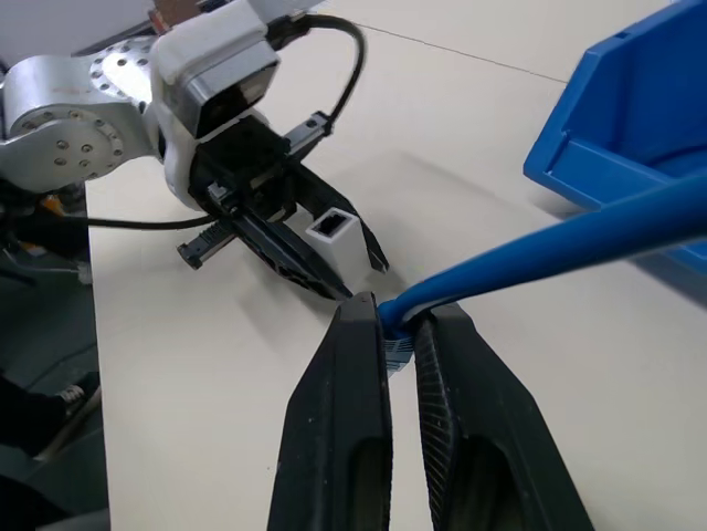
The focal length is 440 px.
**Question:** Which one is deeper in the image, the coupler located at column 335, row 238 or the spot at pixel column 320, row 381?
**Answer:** the coupler located at column 335, row 238

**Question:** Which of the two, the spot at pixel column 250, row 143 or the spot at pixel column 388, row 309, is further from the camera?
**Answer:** the spot at pixel column 250, row 143

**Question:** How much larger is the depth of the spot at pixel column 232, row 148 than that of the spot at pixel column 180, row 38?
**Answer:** around 50 mm

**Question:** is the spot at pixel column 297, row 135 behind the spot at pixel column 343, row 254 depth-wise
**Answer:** yes

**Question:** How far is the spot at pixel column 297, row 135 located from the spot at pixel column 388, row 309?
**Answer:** around 170 mm

